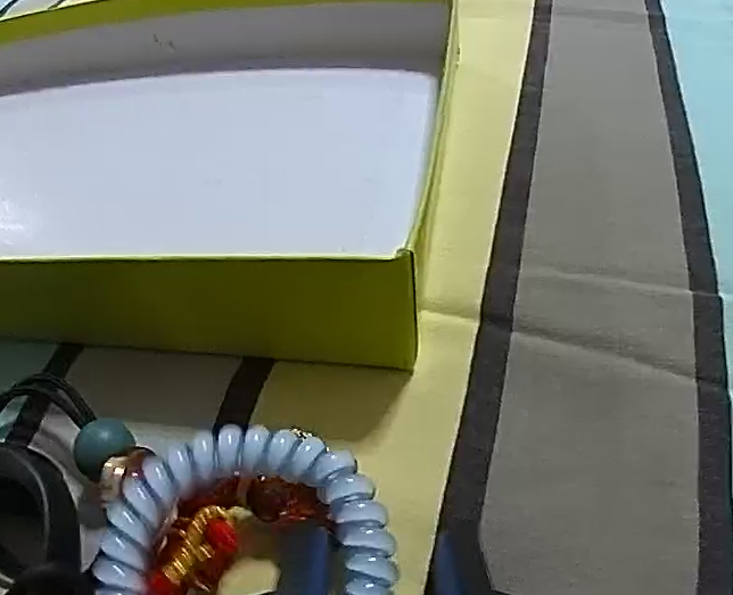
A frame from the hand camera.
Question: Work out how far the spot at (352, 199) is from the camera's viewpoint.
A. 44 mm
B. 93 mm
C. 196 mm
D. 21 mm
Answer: C.

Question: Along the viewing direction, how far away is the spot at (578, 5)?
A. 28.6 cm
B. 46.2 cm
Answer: A.

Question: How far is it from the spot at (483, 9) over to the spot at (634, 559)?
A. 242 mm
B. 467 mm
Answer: A.

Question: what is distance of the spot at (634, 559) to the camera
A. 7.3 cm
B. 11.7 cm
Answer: B.

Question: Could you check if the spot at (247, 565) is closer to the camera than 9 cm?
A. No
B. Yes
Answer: A.

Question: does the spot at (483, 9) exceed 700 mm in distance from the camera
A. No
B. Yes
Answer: A.

